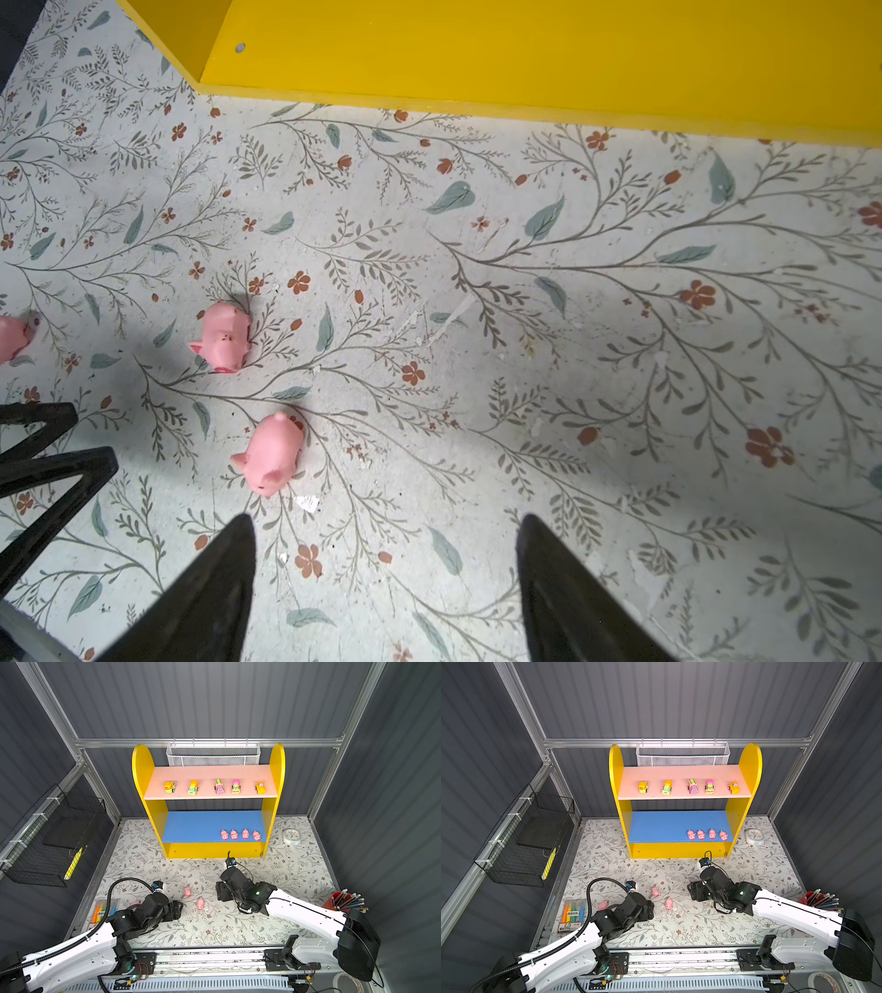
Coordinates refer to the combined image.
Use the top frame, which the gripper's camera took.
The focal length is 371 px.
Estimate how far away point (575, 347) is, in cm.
21.3
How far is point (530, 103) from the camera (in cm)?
24.3
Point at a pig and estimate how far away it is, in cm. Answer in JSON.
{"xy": [271, 456], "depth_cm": 22.0}
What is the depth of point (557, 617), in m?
0.077
